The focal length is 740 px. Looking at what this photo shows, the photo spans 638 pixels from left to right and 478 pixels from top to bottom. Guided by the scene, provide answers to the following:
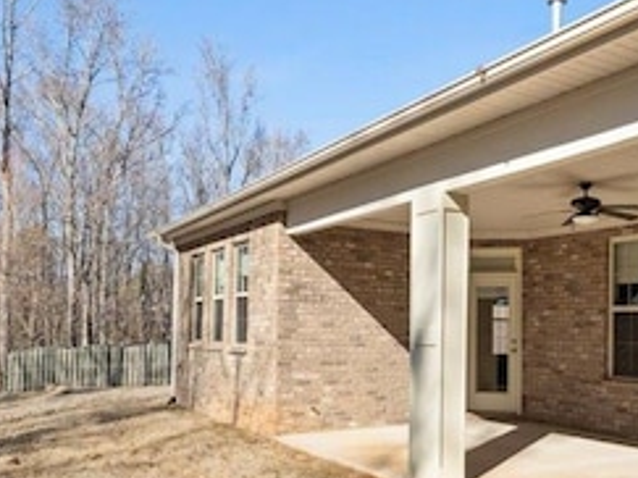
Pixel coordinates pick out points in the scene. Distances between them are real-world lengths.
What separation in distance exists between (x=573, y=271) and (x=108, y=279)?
22.9m

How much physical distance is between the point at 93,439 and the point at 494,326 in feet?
20.2

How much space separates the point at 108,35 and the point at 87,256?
8021 mm

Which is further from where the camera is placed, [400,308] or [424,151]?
[400,308]

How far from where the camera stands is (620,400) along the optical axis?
9.16 meters

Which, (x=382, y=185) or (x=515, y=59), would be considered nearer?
(x=515, y=59)

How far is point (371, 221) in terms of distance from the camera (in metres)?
9.72

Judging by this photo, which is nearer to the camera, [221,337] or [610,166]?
[610,166]

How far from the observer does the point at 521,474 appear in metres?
6.98

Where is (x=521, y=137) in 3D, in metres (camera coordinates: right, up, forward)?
(1.64, 0.79, 5.82)

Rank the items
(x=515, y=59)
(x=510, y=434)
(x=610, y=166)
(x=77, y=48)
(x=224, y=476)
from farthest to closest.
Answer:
(x=77, y=48) → (x=510, y=434) → (x=224, y=476) → (x=610, y=166) → (x=515, y=59)

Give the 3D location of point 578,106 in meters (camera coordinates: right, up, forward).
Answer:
(1.89, 0.94, 5.23)

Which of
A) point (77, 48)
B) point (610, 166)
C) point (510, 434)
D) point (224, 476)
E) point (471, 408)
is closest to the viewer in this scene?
point (610, 166)

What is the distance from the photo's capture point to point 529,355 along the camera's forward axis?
10.7m

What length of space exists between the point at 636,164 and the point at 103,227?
24.5 meters

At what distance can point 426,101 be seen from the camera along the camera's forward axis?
600cm

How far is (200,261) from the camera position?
1353cm

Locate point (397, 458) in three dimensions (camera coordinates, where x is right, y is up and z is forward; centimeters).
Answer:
(90, -245, 794)

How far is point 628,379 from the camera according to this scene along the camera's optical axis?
9140 mm

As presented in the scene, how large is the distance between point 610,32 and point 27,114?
86.0ft

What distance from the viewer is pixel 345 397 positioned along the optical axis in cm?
1021

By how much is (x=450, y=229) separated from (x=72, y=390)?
16925 mm

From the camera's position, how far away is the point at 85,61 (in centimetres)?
2806
